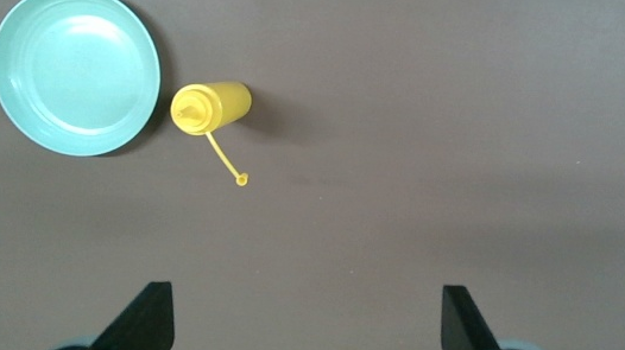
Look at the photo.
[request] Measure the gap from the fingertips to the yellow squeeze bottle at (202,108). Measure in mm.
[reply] My estimate: 286 millimetres.
